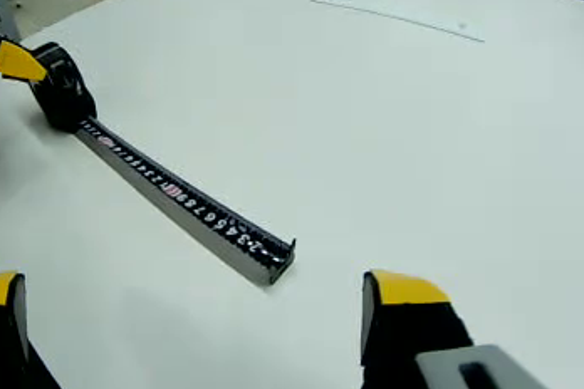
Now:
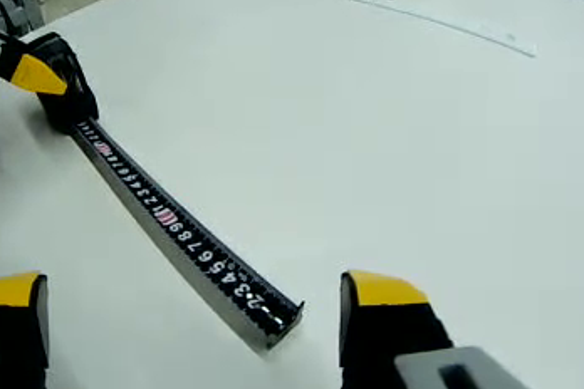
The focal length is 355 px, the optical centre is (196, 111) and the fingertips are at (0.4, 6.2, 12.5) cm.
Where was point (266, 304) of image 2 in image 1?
[264, 247]
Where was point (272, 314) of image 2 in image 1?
[271, 254]
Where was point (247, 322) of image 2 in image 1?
[251, 264]
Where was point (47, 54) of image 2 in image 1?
[50, 61]
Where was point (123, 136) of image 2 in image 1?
[123, 131]
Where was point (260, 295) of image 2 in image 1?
[260, 242]
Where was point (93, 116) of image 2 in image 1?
[92, 115]
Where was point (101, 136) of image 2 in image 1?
[103, 131]
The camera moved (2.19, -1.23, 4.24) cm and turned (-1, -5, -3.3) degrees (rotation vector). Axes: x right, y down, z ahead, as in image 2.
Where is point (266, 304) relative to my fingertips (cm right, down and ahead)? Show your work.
In image 1: (264, 247)
Lens distortion: too large to triangulate
Depth ≈ 15.4 cm
Right of the camera ≈ 3.4 cm
Down from the camera ≈ 9.5 cm
Offset = (right, down, depth) − fingertips = (3.4, 9.5, 15.4) − (0.4, 6.2, 12.5) = (3.0, 3.3, 2.9) cm
Between the fingers? no
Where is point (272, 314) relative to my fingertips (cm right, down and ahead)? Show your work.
In image 1: (271, 254)
Lens distortion: too large to triangulate
Depth ≈ 14.8 cm
Right of the camera ≈ 3.6 cm
Down from the camera ≈ 9.8 cm
Offset = (right, down, depth) − fingertips = (3.6, 9.8, 14.8) − (0.4, 6.2, 12.5) = (3.2, 3.6, 2.3) cm
Between the fingers? no
